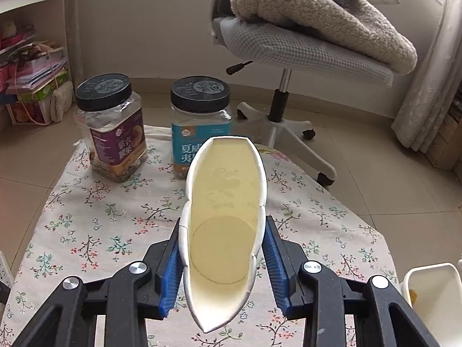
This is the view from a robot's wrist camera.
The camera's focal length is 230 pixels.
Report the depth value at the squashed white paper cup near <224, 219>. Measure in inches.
4.3 in or so.
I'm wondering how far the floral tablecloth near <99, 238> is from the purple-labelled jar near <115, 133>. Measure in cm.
About 16.0 cm apart.
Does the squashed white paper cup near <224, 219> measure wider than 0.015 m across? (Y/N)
Y
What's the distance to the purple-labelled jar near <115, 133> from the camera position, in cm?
Roughly 31.7 cm from the viewpoint.
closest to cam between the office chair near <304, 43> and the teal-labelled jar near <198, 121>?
the teal-labelled jar
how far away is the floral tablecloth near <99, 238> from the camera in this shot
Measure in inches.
It's about 11.7 in away.
